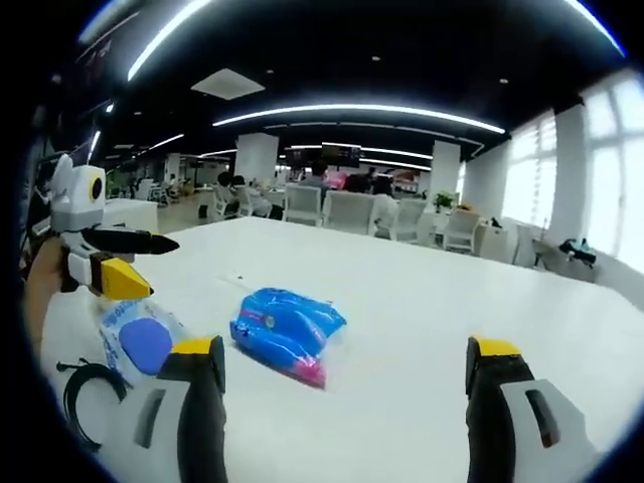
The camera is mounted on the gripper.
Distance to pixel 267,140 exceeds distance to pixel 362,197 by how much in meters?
3.05 meters

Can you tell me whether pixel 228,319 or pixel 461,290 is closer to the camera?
Pixel 228,319

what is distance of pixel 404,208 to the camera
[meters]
2.40 meters

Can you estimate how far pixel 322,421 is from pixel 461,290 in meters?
0.47 meters

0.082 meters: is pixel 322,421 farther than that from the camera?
Yes

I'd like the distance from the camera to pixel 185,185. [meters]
4.40 meters

